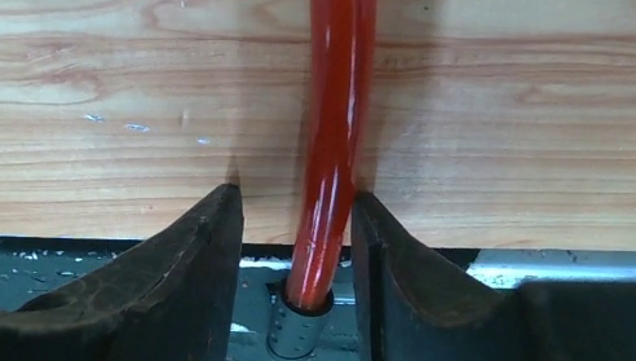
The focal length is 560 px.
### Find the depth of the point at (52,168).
Roughly 0.150 m.

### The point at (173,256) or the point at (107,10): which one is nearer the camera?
The point at (173,256) is the nearer one.

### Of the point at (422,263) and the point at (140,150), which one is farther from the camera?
Probably the point at (140,150).

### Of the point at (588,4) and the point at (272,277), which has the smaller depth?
Pretty sure it's the point at (588,4).

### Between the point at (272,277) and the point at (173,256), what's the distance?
roughly 0.086 m

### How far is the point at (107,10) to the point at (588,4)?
I get 0.100 m.

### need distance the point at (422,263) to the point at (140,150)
I'd say 0.084 m.

